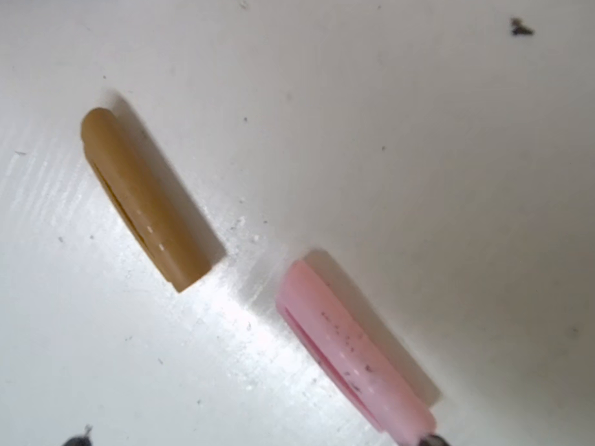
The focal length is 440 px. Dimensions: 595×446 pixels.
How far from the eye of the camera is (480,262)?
0.126m

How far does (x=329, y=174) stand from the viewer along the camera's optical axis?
127 millimetres

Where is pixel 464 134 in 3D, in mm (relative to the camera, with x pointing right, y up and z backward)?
(43, 22, -120)

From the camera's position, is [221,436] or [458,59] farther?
[221,436]

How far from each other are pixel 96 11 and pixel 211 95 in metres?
0.045

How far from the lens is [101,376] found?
0.501 feet

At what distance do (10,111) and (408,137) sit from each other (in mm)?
131

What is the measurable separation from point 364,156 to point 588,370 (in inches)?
3.15

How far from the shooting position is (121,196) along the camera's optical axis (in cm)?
12.8

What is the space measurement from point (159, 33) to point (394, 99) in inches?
2.81

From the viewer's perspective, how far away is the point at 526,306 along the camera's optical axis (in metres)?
0.126

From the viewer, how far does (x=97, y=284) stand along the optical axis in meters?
0.146

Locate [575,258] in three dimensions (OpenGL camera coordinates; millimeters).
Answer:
(71, -9, -122)

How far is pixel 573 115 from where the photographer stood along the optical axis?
11.6 cm

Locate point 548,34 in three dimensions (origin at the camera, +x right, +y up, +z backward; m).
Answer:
(0.060, 0.043, -0.114)

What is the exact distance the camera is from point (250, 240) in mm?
135

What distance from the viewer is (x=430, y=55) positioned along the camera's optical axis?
0.118 meters

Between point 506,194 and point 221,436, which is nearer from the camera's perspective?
point 506,194

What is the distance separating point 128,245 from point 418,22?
0.107m

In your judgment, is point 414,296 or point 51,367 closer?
point 414,296

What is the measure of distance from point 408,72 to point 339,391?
90 millimetres
